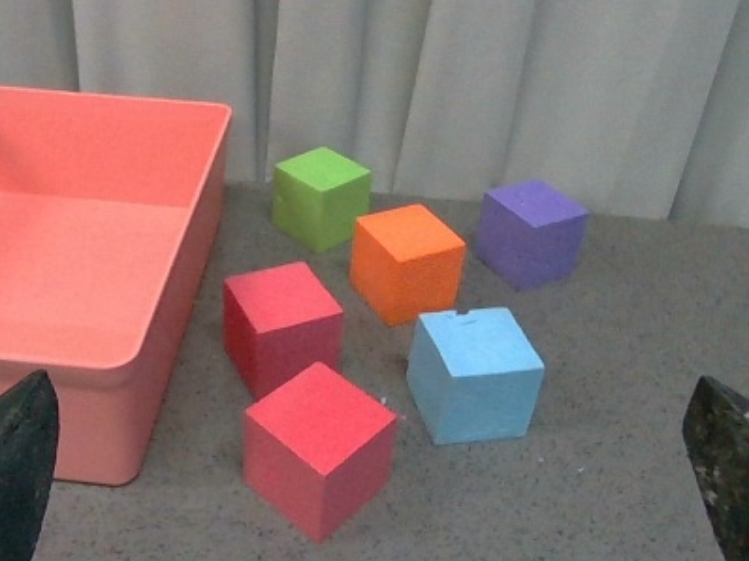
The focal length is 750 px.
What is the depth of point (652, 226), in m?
0.712
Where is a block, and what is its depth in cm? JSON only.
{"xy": [320, 435], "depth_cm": 39.0}
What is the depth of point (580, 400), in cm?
50.6
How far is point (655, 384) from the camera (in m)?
0.523
